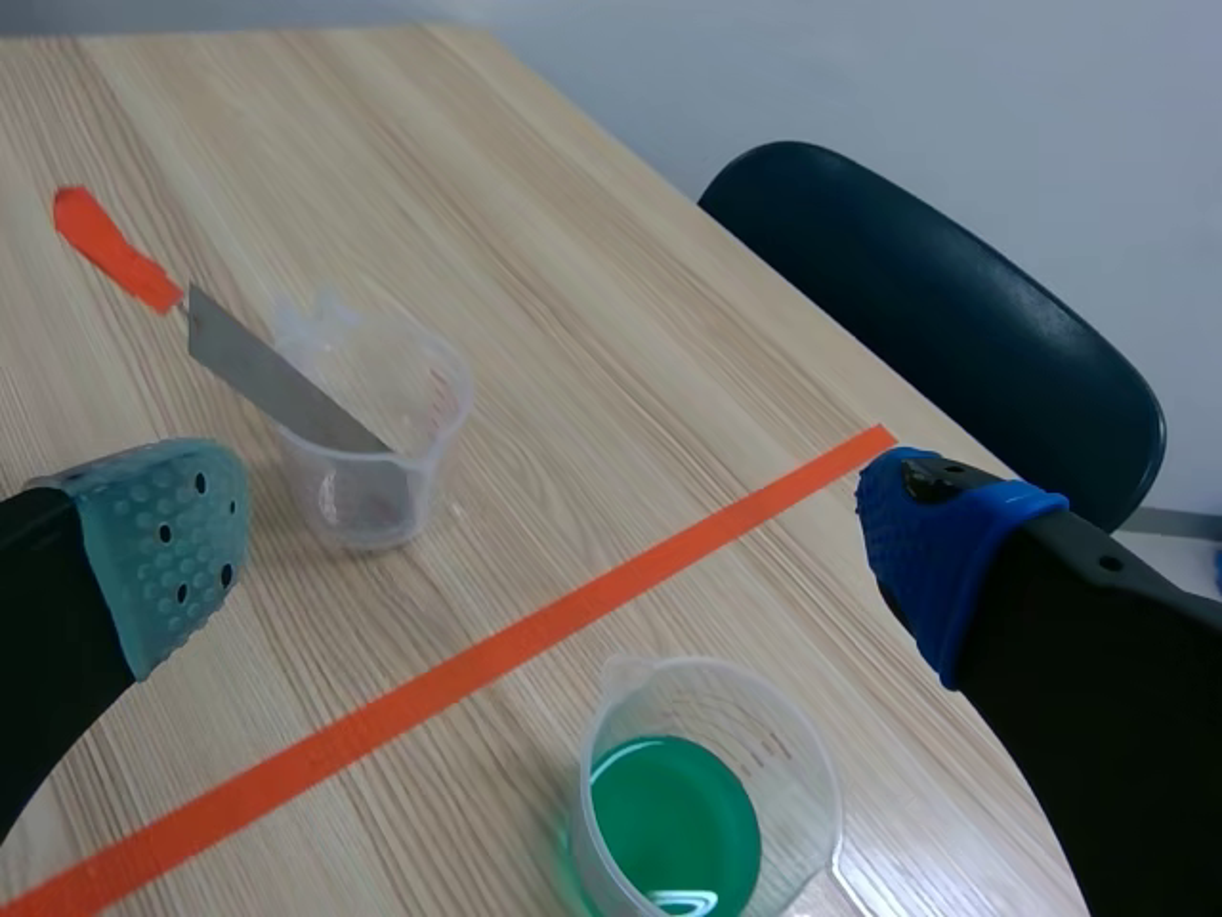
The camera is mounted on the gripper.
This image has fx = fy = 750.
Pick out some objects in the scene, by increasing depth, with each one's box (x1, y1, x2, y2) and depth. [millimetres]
1. orange tape strip: [0, 426, 895, 917]; 265 mm
2. clear plastic measuring cup: [569, 657, 842, 917]; 315 mm
3. clear plastic measuring cup: [275, 294, 474, 550]; 394 mm
4. dark blue chair: [699, 141, 1165, 531]; 566 mm

